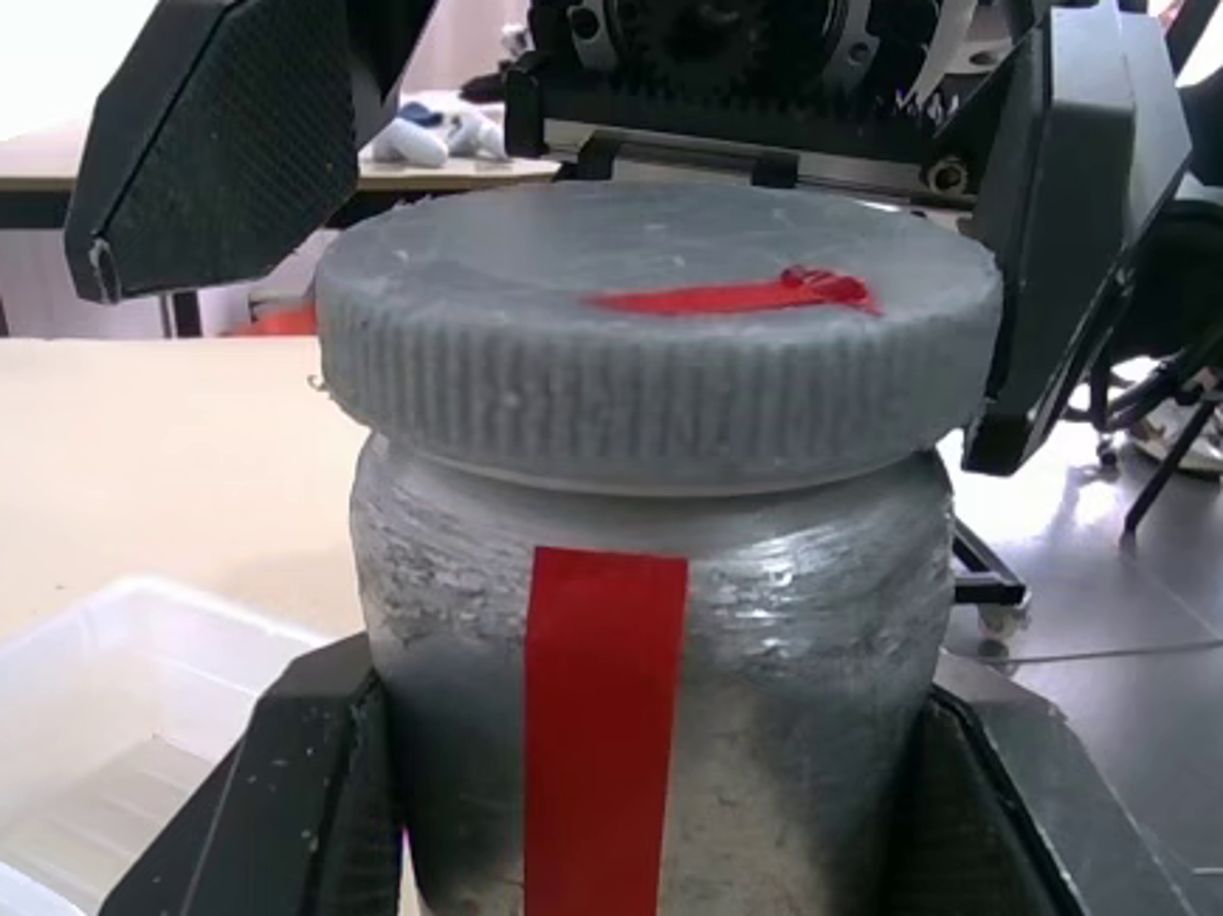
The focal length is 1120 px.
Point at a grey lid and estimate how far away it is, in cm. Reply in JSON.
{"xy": [472, 350], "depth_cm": 6.2}
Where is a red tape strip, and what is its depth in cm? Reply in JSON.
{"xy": [610, 613], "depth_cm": 6.8}
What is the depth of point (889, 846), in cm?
8.6
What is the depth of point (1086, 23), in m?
0.10
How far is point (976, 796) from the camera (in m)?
0.07
